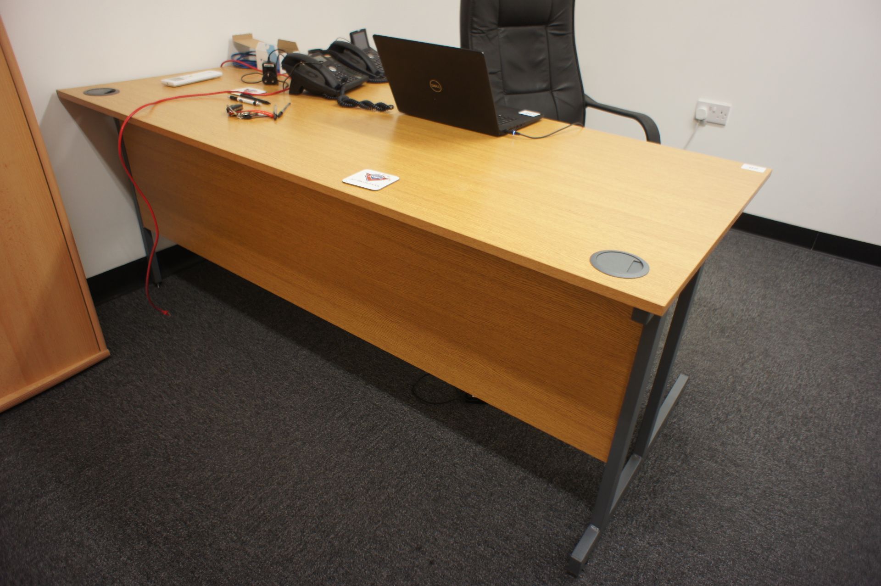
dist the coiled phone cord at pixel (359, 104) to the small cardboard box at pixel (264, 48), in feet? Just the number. 1.7
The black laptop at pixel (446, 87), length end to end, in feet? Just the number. 1.4
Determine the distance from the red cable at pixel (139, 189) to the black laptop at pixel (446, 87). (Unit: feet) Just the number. 3.5
